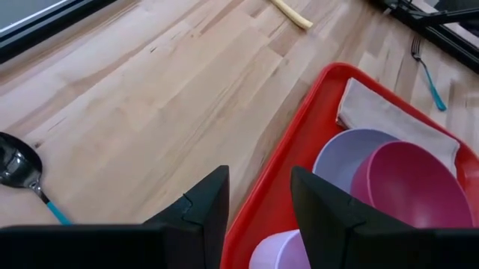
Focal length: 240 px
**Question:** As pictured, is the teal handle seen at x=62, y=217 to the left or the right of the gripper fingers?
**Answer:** left

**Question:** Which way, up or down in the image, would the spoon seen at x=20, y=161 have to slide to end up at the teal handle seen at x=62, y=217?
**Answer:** down

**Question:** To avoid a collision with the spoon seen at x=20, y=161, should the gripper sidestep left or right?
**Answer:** right

